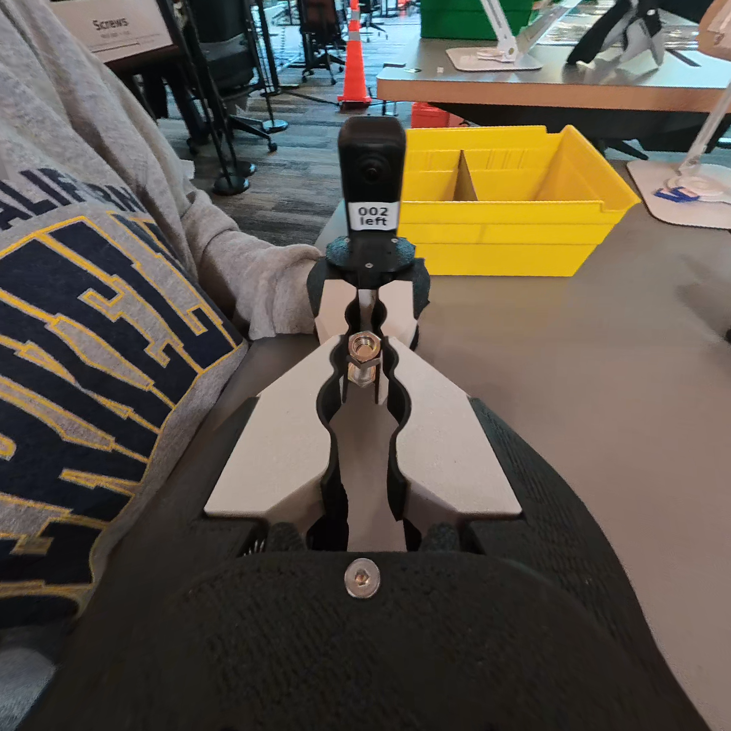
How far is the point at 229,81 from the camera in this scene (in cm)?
205.8

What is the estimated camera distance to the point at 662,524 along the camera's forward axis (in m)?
0.226

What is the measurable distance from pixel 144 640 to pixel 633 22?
0.988m

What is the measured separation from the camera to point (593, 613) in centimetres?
4.9

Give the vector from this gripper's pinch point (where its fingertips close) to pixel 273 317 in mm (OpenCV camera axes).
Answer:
(-101, -39, 182)

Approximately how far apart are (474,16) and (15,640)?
1.301 m

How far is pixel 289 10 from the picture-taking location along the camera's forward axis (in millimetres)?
4279

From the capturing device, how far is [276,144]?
2.488 meters

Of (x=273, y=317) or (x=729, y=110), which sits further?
(x=729, y=110)

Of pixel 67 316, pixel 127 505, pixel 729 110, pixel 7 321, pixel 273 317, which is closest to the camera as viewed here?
pixel 7 321

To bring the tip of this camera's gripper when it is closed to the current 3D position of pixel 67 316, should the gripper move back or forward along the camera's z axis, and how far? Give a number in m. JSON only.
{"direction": "forward", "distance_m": 0.037}

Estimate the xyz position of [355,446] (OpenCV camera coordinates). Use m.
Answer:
(-0.009, 0.071, 0.271)

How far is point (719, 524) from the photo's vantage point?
0.737ft

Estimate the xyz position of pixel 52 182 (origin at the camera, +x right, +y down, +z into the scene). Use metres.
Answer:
(-0.196, -0.114, 0.192)

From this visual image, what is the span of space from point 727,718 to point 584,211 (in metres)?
0.383

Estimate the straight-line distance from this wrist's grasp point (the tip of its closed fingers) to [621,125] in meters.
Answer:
0.780

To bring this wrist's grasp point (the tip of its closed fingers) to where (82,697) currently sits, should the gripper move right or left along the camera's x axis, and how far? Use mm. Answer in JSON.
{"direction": "left", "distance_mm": 38}

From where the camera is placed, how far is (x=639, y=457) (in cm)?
25.6

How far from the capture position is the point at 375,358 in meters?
0.148

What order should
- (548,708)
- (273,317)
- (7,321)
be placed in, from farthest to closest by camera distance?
(273,317) > (7,321) > (548,708)

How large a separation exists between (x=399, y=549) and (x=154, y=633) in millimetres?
209

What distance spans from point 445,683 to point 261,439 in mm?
60

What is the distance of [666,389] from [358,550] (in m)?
0.320

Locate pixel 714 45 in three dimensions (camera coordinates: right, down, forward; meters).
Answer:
(0.491, -0.452, 0.432)

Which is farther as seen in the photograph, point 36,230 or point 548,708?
point 36,230

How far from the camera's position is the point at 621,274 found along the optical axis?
39.3cm

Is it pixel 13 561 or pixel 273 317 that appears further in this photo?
pixel 273 317
